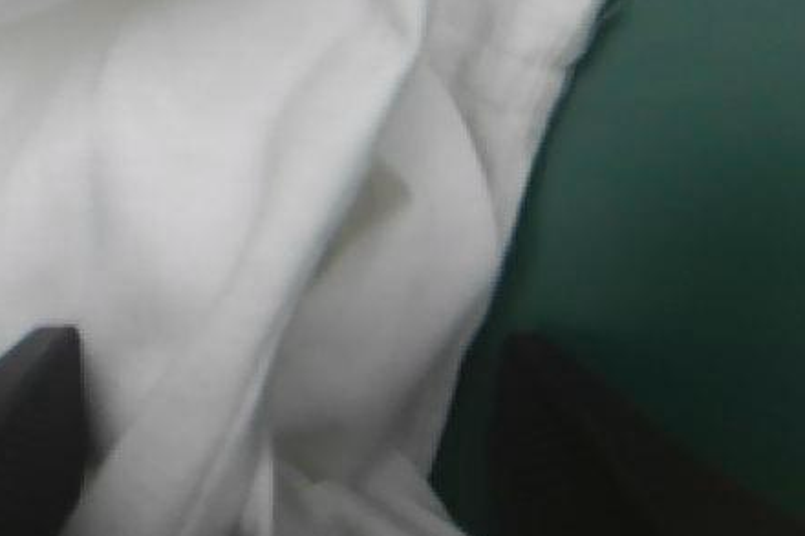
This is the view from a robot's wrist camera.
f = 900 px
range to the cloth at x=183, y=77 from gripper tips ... 5.1 cm
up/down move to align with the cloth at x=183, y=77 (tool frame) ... up by 3.5 cm
